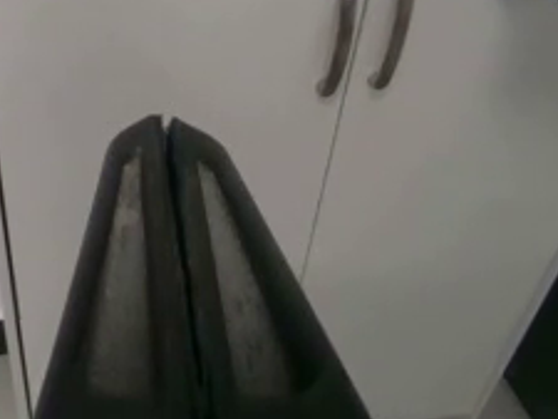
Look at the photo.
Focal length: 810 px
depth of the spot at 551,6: 609 mm
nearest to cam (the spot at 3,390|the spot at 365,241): the spot at 365,241
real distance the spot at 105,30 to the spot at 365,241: 331 mm
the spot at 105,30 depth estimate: 484 mm
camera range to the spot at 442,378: 942 mm
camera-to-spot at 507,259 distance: 816 mm
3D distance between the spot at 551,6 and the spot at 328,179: 195 mm
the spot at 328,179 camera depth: 656 mm
